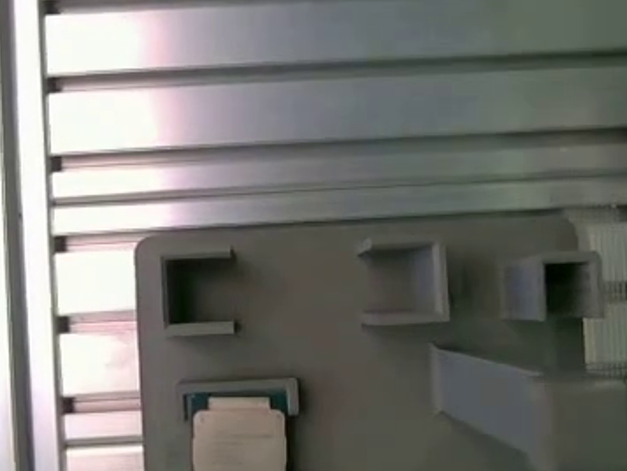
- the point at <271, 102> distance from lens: 351 mm
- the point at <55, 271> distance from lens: 336 mm
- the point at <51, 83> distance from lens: 344 mm
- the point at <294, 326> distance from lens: 337 mm
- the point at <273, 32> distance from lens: 355 mm
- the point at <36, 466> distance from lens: 325 mm
